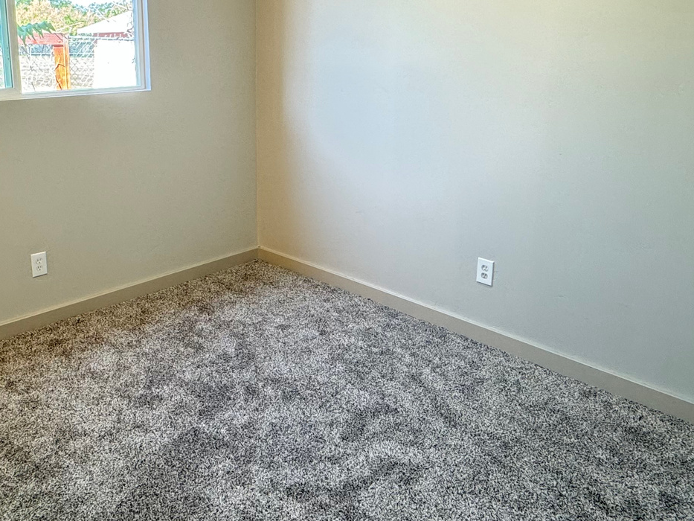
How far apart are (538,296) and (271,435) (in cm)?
135

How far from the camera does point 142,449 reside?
216 cm

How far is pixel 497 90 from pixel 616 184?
0.62 meters

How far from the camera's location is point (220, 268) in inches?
149

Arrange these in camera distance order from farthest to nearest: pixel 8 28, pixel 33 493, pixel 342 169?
pixel 342 169
pixel 8 28
pixel 33 493

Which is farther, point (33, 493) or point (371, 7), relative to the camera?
point (371, 7)

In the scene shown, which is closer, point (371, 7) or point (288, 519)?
point (288, 519)

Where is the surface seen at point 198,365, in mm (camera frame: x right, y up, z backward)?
(-695, -452, -2711)

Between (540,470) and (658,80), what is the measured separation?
57.4 inches

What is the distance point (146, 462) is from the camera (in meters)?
2.10

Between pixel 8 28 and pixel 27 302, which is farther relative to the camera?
pixel 27 302

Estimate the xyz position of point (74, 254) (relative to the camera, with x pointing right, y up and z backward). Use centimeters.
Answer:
(-146, 4, -297)

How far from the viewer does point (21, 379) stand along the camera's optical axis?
2.47m

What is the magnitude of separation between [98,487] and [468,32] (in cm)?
237

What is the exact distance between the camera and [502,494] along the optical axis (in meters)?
2.15

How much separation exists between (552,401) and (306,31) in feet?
7.22

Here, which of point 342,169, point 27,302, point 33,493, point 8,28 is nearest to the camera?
point 33,493

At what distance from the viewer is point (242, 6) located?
336cm

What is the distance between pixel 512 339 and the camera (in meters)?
3.02

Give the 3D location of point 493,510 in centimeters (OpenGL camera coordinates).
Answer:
(41, -74, -207)

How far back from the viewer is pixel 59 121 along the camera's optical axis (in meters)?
2.70

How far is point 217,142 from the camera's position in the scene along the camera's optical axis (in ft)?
11.5

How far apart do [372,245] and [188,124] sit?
1.26m
